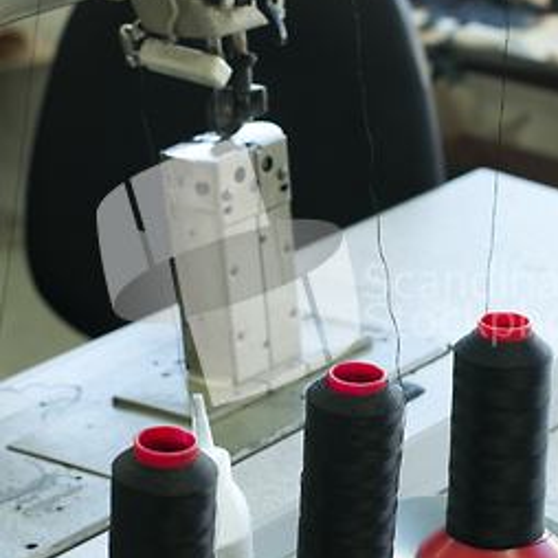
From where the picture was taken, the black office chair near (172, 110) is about 209.1 cm away.
